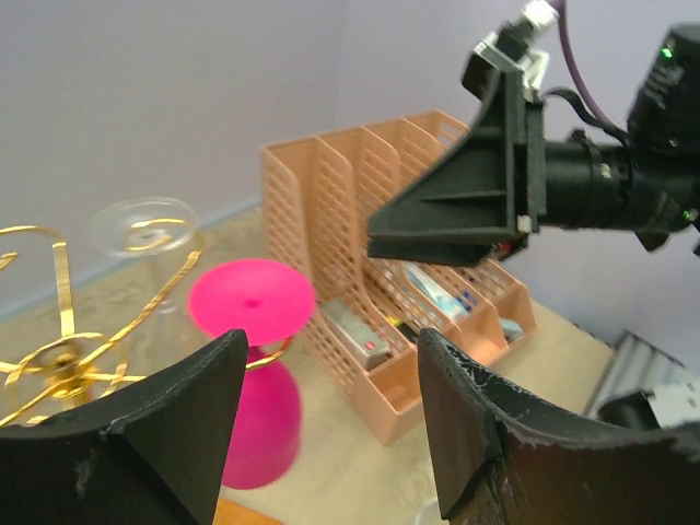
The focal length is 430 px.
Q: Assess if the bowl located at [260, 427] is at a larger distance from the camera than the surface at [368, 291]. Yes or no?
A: no
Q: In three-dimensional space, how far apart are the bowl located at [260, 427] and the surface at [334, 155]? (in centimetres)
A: Estimated: 37.0 centimetres.
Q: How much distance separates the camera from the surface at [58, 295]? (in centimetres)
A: I'd say 66.0 centimetres.
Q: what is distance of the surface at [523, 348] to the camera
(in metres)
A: Close to 0.705 metres.
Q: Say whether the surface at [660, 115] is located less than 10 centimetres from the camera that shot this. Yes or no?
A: no
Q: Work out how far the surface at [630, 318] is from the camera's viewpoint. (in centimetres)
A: Somewhere near 73.8 centimetres.
